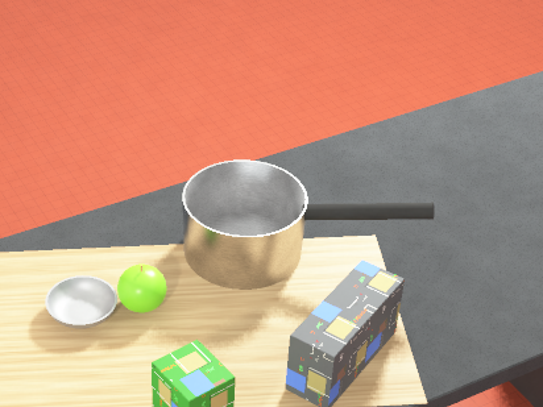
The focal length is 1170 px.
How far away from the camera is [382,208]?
1560 millimetres

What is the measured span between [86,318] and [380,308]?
38.4cm

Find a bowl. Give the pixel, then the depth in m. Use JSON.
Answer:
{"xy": [81, 302], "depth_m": 1.543}

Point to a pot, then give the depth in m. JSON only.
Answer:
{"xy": [256, 212], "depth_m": 1.707}

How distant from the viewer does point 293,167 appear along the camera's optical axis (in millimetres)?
1810

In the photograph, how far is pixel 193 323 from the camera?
153.0 cm

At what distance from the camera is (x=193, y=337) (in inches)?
59.39

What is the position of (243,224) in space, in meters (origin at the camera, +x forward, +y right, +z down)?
(1.689, -0.041, 0.030)

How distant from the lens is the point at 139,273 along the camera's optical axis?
1.51m

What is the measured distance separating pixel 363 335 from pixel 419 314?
0.17m

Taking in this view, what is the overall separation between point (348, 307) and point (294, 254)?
0.612ft

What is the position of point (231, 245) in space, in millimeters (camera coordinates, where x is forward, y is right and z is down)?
(1537, -53, 55)

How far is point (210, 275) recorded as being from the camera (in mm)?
1586

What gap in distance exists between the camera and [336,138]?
1876 mm

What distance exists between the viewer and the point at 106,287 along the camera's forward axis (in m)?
1.55

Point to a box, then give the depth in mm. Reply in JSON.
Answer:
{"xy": [343, 335], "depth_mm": 1394}
